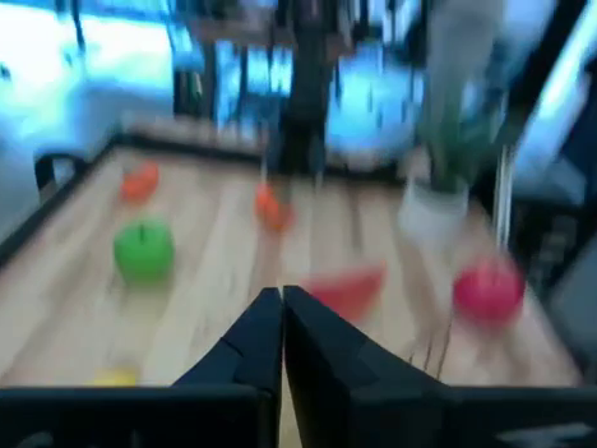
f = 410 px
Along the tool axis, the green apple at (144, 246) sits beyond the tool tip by 14.8 in.
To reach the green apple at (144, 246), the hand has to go left.
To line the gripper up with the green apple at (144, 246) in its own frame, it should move 5.1 in left and 5.2 in down.
